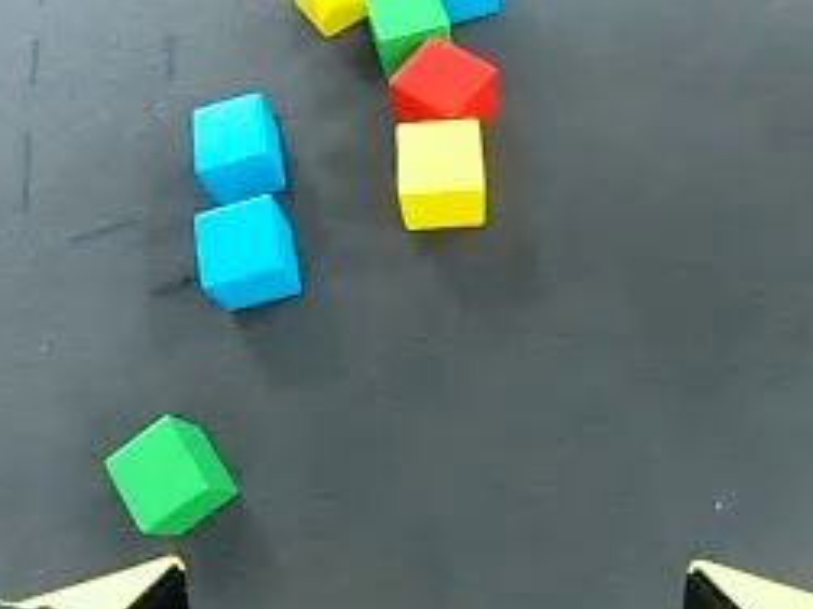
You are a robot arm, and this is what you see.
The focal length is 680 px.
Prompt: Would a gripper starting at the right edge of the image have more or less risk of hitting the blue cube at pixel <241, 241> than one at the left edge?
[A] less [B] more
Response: A

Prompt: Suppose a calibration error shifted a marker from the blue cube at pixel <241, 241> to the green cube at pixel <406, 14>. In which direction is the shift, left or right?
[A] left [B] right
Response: B

